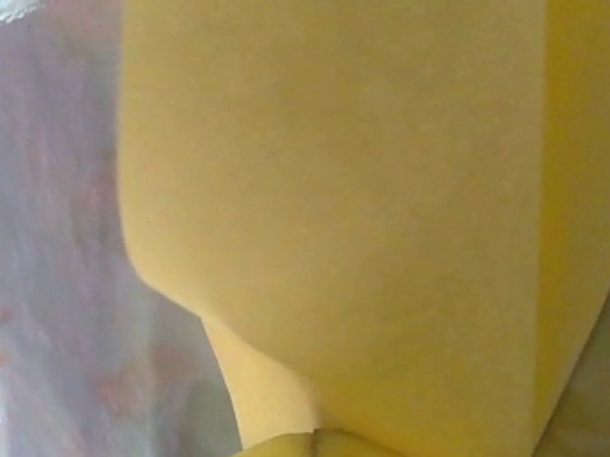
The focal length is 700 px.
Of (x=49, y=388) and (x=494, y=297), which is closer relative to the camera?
(x=494, y=297)

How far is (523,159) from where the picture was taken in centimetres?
6.7

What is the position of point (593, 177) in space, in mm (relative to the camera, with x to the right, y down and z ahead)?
(25, -4, 60)

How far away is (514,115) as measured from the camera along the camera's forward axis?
67 mm

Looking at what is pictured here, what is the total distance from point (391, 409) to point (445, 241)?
2.3 centimetres

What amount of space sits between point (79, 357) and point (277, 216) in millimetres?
137

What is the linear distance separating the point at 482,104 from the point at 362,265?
0.026 meters

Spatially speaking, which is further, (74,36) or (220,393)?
(74,36)

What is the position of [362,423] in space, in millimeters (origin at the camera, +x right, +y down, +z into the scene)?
(7, 25, 90)

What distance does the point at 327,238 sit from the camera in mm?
88

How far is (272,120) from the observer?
3.58 inches

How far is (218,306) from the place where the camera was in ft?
0.356

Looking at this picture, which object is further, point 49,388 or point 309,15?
point 49,388

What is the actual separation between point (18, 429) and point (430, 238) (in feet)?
0.968

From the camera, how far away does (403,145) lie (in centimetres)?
7.7

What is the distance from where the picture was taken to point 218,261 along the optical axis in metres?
0.106

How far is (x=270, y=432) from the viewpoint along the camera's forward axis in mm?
108

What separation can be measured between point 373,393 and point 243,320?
0.025 m

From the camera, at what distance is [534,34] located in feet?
0.206

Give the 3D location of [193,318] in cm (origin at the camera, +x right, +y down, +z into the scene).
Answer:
(-2.2, 1.7, 13.6)

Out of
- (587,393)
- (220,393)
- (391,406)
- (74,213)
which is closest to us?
(587,393)

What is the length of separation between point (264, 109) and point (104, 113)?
0.072 meters

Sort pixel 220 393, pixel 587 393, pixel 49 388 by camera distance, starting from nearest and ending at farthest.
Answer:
pixel 587 393 < pixel 220 393 < pixel 49 388
